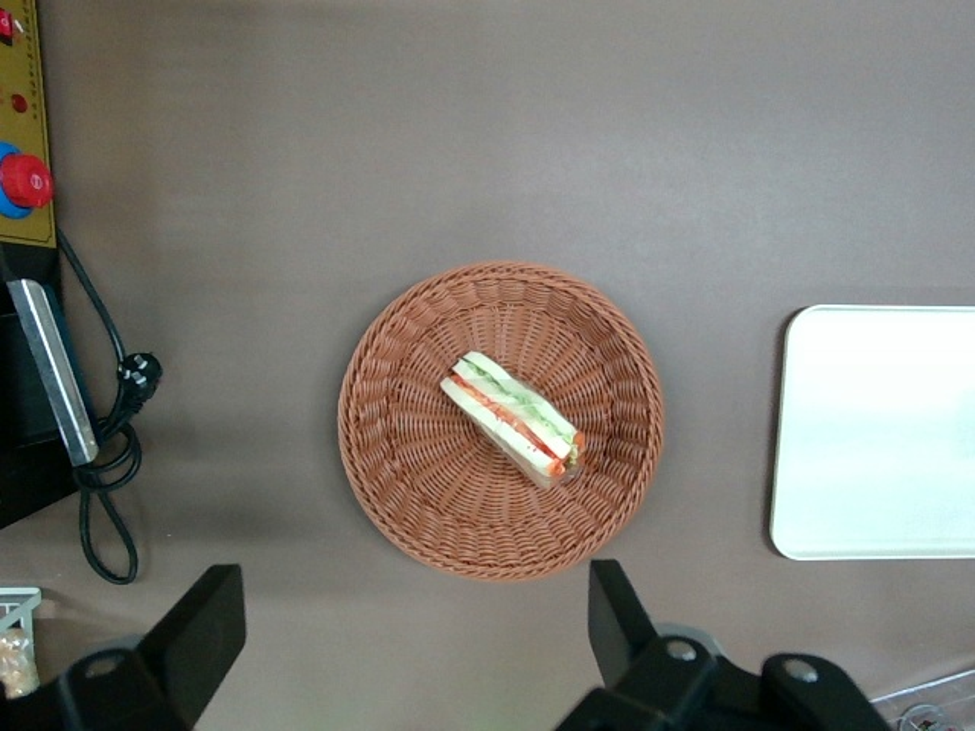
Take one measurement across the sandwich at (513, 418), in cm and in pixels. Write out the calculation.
Real size: about 5.7 cm
Endpoints: (492, 440), (539, 394)
Size in the image = sqrt((539 - 492)^2 + (440 - 394)^2) = 66 px
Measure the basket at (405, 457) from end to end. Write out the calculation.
Real size: about 29.4 cm
Endpoints: (338, 421), (663, 421)
Size in the image = 663 - 338 = 325 px
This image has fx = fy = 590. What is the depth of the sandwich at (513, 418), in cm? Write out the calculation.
Depth = focal length * real size / size in the image = 590 * 5.7 / 66 = 51.0 cm
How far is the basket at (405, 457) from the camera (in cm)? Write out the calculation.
Depth = focal length * real size / size in the image = 590 * 29.4 / 325 = 53.4 cm
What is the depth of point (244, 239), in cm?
55.2
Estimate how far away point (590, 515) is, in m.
0.566
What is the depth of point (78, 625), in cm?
59.1
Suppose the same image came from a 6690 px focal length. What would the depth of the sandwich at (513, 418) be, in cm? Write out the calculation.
Depth = focal length * real size / size in the image = 6690 * 5.7 / 66 = 577.8 cm
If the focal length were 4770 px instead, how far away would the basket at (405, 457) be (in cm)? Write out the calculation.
Depth = focal length * real size / size in the image = 4770 * 29.4 / 325 = 431.5 cm
